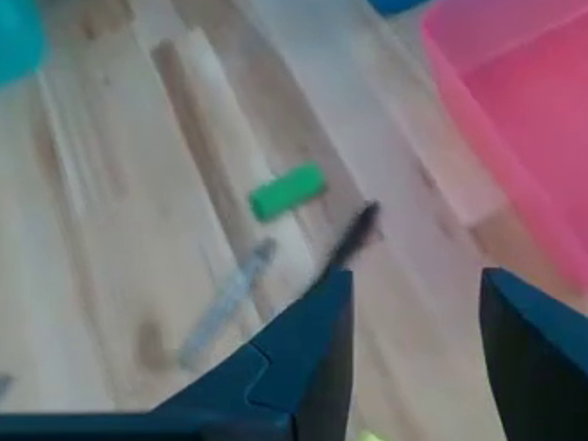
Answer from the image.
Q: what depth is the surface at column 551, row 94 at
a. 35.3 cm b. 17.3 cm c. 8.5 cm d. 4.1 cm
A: a
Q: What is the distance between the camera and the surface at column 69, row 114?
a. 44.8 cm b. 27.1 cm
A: a
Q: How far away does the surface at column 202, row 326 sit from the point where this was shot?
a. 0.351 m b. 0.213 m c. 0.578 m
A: a
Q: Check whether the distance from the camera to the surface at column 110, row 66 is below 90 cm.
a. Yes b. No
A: a
